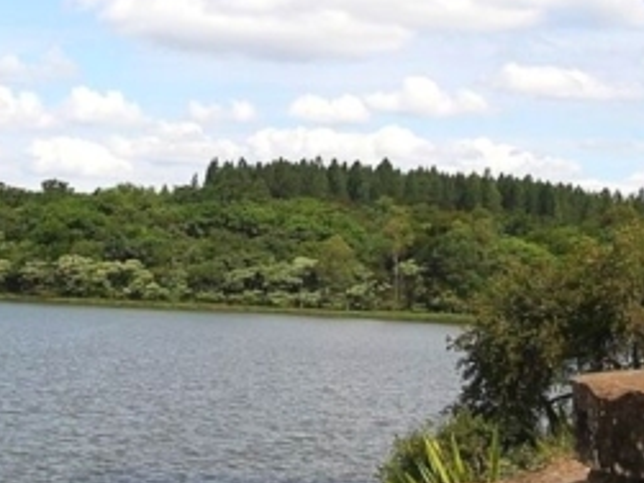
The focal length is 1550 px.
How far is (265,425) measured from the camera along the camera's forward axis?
3772 cm

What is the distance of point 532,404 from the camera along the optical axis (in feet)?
79.9

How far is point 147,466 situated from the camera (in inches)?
1156

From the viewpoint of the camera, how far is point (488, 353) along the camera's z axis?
2480 centimetres

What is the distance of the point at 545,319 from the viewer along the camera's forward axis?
24394 mm

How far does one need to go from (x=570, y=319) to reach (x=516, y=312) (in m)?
0.90

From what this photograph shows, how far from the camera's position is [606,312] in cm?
2401

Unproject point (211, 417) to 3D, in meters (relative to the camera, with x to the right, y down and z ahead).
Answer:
(-2.78, 4.40, 39.10)

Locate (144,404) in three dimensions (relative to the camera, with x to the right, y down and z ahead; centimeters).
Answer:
(-476, 436, 4176)

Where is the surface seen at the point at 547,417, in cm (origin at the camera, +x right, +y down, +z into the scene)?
(350, 272, 2422)

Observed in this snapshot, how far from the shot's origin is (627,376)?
10479mm

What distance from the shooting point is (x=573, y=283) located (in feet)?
80.3

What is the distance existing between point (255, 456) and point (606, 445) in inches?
895

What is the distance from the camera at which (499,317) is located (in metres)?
24.9

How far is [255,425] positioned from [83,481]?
11.0 metres
